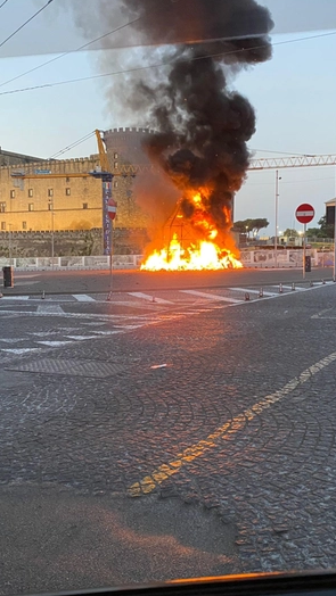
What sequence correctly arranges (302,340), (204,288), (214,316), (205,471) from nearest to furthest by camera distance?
(205,471) → (302,340) → (214,316) → (204,288)

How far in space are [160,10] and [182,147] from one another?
1186 inches

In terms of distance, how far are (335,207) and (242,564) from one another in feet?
79.8

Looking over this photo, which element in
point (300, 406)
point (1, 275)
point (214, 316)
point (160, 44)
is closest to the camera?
point (160, 44)

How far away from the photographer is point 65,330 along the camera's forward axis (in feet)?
31.4

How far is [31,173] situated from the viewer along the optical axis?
7498 centimetres

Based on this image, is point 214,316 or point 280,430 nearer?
point 280,430

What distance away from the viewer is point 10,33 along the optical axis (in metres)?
3.03

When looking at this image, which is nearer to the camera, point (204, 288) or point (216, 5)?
point (216, 5)

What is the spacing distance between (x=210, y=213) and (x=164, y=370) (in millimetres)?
30366

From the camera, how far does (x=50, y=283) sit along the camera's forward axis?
21.5m

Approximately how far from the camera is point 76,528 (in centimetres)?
271

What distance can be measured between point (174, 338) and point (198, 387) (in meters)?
3.16

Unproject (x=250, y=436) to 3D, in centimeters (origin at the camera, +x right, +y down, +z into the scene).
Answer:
(62, 104, 400)

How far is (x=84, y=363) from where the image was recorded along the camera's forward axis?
6.82 metres

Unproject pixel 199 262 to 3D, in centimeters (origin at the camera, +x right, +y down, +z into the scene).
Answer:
(224, -252, 3699)

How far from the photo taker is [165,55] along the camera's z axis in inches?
351

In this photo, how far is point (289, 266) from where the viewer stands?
117 ft

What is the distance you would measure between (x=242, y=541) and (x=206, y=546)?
17 cm

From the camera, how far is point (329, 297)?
15607mm

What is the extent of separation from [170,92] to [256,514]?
1224 inches

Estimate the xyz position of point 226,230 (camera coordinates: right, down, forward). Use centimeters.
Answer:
(406, -474, 3673)
